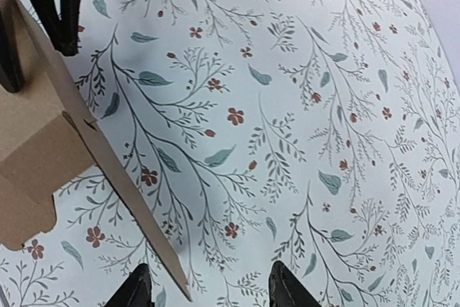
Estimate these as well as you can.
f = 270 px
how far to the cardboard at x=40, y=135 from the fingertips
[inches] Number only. 4.3
